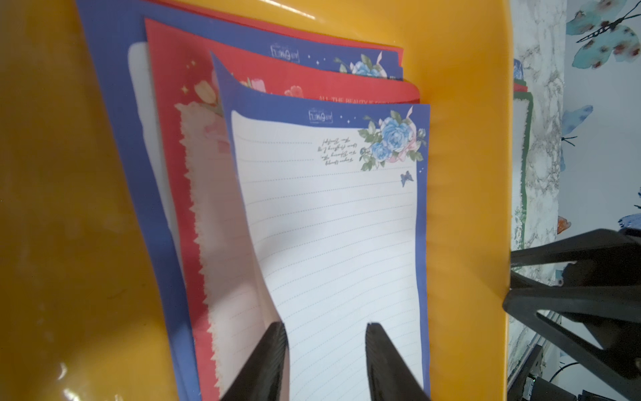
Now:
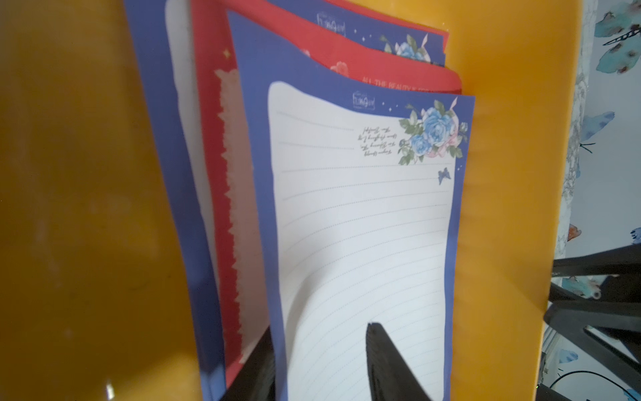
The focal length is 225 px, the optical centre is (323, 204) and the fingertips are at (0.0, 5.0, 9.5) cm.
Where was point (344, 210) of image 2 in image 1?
[310, 215]
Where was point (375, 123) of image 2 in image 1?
[334, 135]
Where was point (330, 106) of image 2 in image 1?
[285, 126]
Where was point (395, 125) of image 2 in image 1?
[355, 135]
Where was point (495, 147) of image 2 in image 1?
[450, 150]
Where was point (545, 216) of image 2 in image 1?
[496, 211]
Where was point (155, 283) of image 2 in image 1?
[129, 291]
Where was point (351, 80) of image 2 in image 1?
[306, 99]
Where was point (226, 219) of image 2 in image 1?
[191, 230]
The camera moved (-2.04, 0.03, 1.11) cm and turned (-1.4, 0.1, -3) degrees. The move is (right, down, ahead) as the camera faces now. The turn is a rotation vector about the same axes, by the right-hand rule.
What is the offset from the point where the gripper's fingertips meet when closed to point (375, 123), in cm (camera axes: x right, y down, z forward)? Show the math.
In image 1: (334, 135)
Lens distortion: small
With the camera's turn undone = (334, 135) rotated by (1.4, -0.1, 3) degrees = (337, 130)
Parallax in x = 337 − 375 = -38 px
Pixels from centre = 337 − 323 = 14 px
Depth = (focal length × move right − pixels from centre × move ahead) / parallax = (225 × (-2.04) − 14 × 1.11) / (-38) = (-459 − 15.54) / (-38) = -474.54 / (-38) = 12.5 cm
Right of the camera ≈ 2.9 cm
Down from the camera ≈ -4.2 cm
From the fingertips = (right, down, depth) − fingertips = (2.9, -4.2, 12.5) − (0.0, 5.0, 9.5) = (2.9, -9.2, 3.0) cm
Between the fingers? no
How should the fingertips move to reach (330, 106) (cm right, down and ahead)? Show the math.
In image 1: (285, 126)
Lens distortion: small
With the camera's turn undone = (285, 126) rotated by (1.4, -0.1, 3) degrees = (289, 118)
Parallax in x = 289 − 330 = -41 px
Pixels from centre = 289 − 323 = -34 px
Depth = (focal length × move right − pixels from centre × move ahead) / parallax = (225 × (-2.04) − (-34) × 1.11) / (-41) = (-459 − (-37.74)) / (-41) = -421.26 / (-41) = 10.3 cm
Right of the camera ≈ 0.3 cm
Down from the camera ≈ -4.2 cm
From the fingertips = (right, down, depth) − fingertips = (0.3, -4.2, 10.3) − (0.0, 5.0, 9.5) = (0.3, -9.2, 0.8) cm
Between the fingers? no
